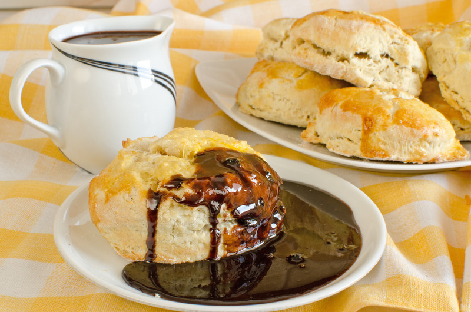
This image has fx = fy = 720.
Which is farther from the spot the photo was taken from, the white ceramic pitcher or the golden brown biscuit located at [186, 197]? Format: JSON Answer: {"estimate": "white ceramic pitcher"}
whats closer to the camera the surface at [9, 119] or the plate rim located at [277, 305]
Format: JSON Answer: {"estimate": "plate rim located at [277, 305]"}
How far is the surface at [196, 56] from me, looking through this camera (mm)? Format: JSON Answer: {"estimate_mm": 576}
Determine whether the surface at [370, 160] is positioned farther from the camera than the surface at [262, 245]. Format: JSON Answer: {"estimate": true}
